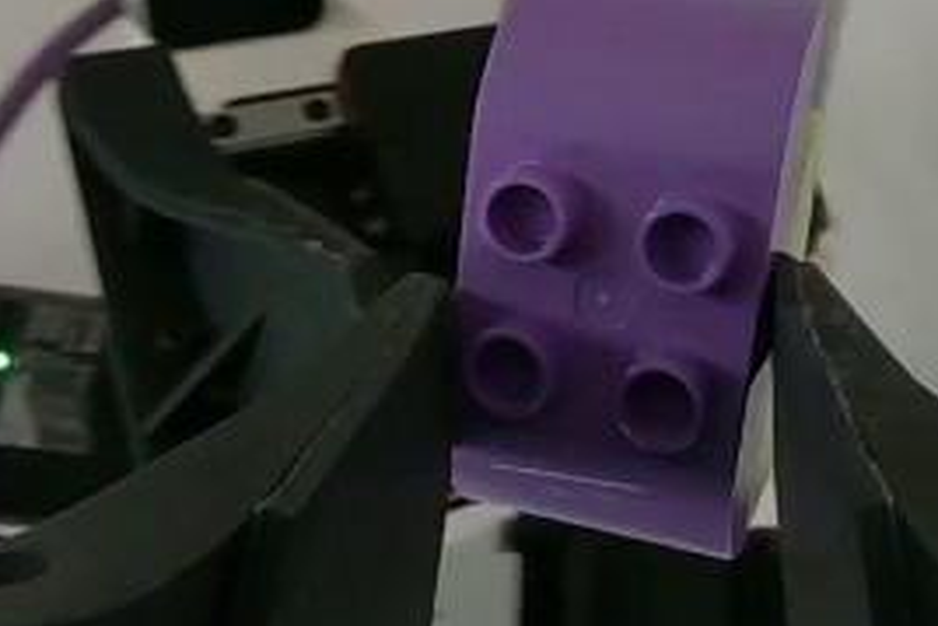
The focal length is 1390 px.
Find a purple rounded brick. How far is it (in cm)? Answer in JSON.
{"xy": [624, 281], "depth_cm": 13.6}
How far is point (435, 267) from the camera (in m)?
0.276
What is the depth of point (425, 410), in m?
0.120
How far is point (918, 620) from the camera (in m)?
0.057
